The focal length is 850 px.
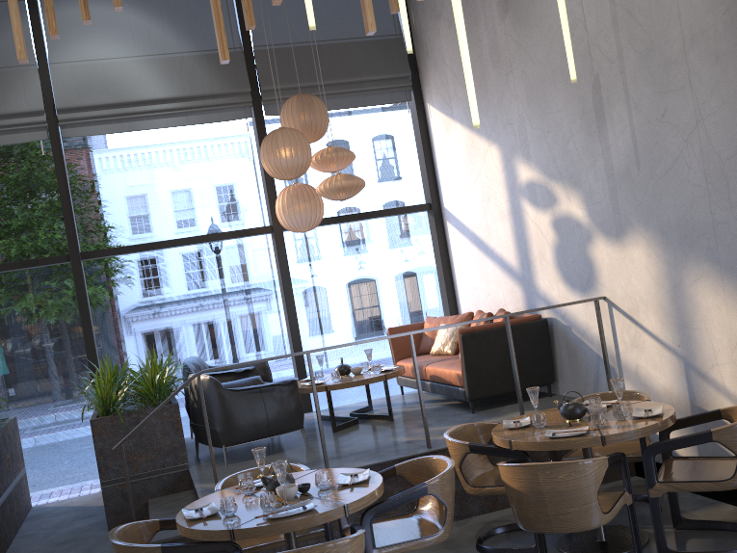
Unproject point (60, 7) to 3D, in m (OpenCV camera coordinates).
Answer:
(-3.10, -2.71, 8.67)

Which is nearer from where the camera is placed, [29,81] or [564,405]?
[564,405]

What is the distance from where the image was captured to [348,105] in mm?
9421

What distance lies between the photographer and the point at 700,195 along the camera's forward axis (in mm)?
5319

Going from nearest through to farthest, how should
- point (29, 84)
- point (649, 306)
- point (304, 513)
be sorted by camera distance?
point (304, 513), point (649, 306), point (29, 84)

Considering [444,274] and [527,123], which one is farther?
[444,274]

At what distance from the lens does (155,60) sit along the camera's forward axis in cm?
888

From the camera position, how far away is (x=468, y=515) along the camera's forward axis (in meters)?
6.12

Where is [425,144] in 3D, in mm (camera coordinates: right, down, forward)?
(638, -1483, 9599)

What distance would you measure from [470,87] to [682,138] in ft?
5.56

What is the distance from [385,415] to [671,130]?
358 centimetres

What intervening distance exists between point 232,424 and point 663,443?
3.41m

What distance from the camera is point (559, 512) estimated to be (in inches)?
168

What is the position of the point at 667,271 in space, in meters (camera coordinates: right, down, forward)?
(2.02, -0.04, 5.77)

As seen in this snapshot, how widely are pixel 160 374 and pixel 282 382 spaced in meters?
1.07

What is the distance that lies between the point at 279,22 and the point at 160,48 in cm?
131

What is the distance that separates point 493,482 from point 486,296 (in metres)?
3.61

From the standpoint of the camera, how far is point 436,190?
9609mm

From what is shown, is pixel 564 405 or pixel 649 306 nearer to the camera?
pixel 564 405

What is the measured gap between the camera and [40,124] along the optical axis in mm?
8543

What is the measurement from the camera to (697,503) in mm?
5602

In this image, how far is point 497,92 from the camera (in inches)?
307

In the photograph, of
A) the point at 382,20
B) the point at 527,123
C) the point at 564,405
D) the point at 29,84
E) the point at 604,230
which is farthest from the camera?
the point at 382,20
